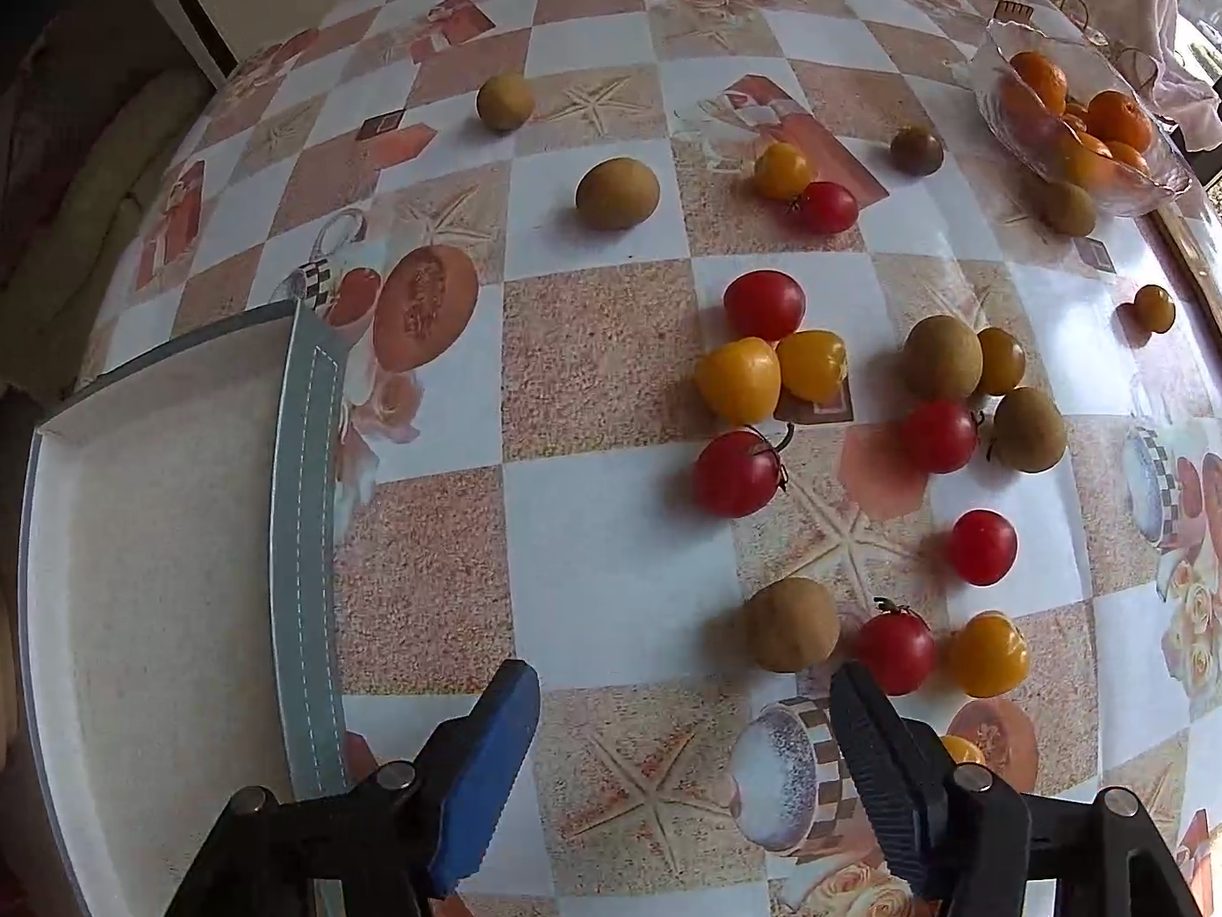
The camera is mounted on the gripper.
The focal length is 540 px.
If every pixel's y were replaced by height minus y, which side would the red tomato seen at (896,649) land on, left or right?
A. left
B. right
=> B
To put a marker next to the brown fruit seen at (791,624) on the side nearest the yellow tomato seen at (988,653), should it go on the right or left of the brown fruit seen at (791,624) in the photo?
A. right
B. left
=> A
Wedging a spacer between the brown fruit seen at (791,624) and the yellow tomato seen at (988,653), should it be placed just left or right of the yellow tomato seen at (988,653) in the image?
A. left
B. right
=> A
